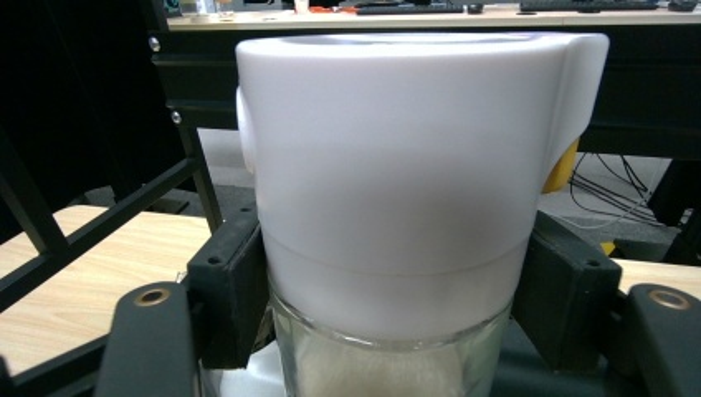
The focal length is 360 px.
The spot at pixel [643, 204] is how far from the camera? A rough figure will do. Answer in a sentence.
From the lens, the spot at pixel [643, 204] is about 149 centimeters away.
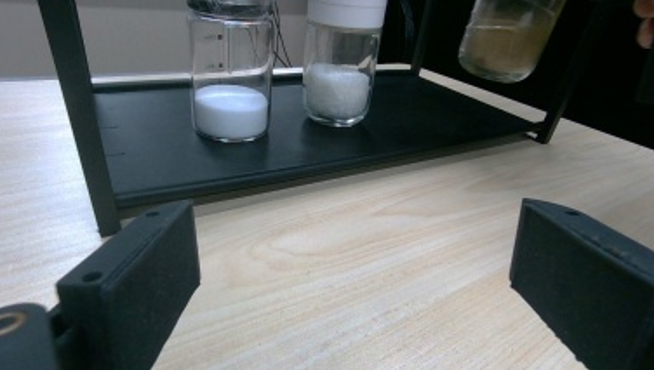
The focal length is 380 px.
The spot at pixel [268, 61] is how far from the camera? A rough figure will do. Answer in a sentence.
From the lens, the spot at pixel [268, 61] is about 26 centimeters away.
